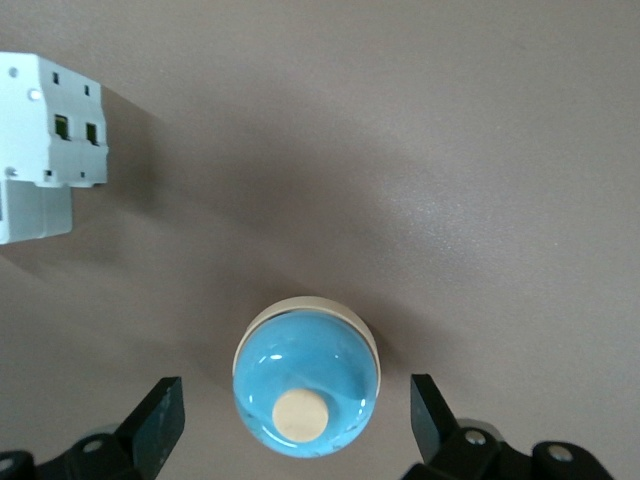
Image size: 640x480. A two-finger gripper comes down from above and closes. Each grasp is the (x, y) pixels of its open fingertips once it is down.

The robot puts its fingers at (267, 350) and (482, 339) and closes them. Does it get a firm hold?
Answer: No

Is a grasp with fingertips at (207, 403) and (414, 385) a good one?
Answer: Yes

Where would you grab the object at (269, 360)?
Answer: [[214, 353], [400, 384]]

